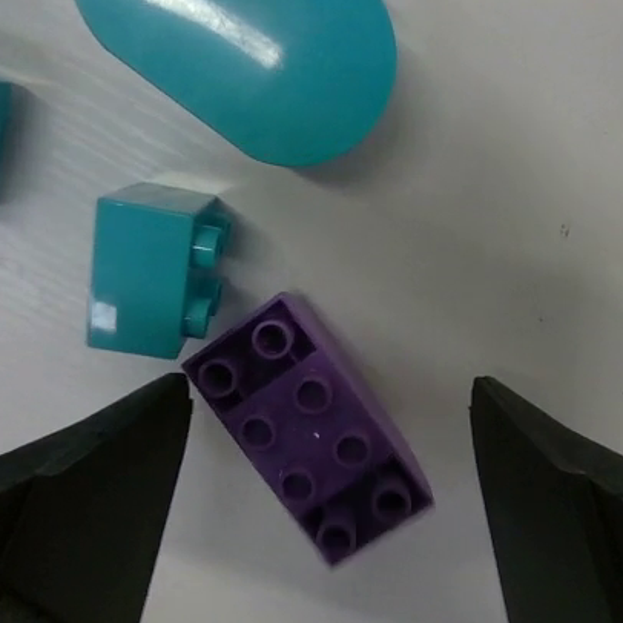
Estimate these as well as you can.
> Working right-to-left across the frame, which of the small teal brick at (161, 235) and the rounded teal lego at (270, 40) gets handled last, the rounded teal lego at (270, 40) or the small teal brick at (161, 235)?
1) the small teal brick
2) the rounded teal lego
1) the small teal brick
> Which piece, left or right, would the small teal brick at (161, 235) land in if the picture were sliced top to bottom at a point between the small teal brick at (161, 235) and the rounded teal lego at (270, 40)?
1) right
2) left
2) left
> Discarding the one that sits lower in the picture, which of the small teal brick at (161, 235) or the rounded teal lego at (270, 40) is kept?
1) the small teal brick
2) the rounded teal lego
2) the rounded teal lego
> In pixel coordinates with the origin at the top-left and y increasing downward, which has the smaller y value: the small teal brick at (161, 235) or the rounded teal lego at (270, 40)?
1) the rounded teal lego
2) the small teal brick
1) the rounded teal lego
